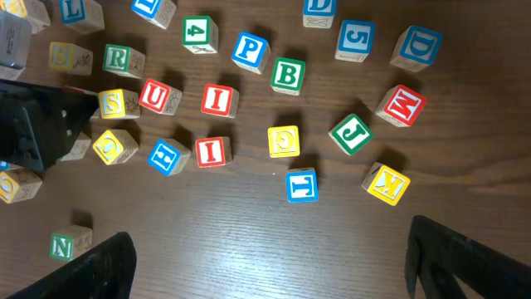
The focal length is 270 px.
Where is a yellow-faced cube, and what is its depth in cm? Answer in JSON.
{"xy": [283, 135], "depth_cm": 27.0}
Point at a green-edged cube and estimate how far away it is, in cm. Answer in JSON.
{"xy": [290, 67], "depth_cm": 26.6}
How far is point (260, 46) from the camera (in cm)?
26.9
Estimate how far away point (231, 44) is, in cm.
30.4
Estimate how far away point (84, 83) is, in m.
0.34
